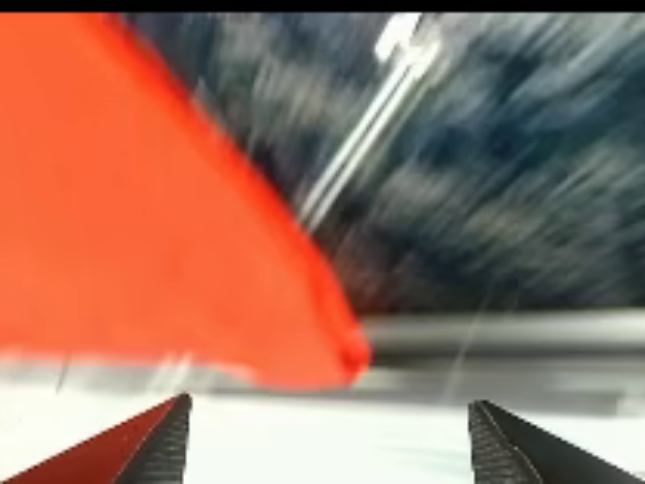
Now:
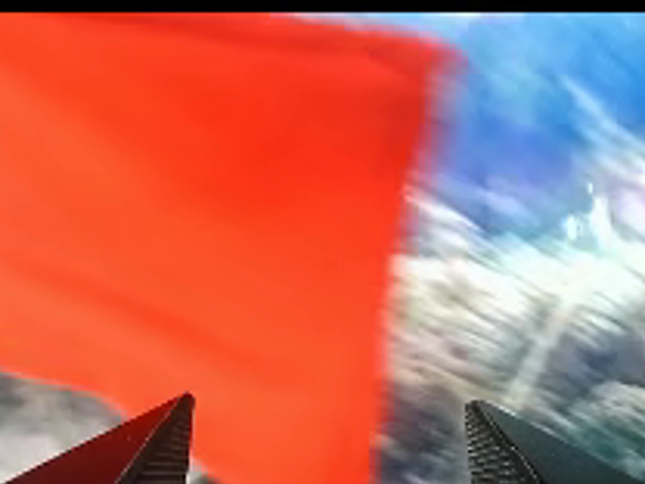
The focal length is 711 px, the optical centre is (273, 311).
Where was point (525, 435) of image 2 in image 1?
on the gripper
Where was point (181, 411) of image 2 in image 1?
on the gripper
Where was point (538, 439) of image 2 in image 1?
on the gripper
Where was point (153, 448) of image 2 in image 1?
on the gripper
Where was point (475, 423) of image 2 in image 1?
on the gripper
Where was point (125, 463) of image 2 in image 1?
on the gripper
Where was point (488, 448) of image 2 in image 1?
on the gripper
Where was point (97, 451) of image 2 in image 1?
on the gripper
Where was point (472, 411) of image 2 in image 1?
on the gripper
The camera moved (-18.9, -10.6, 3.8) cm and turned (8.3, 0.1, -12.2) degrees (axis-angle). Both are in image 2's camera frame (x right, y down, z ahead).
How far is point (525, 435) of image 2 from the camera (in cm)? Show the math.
Same point in image 1: it moves with the camera, so can't triangulate
Depth by eye ≈ 13.9 cm
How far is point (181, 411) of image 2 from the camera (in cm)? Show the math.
Same point in image 1: it moves with the camera, so can't triangulate
Depth by eye ≈ 15.7 cm
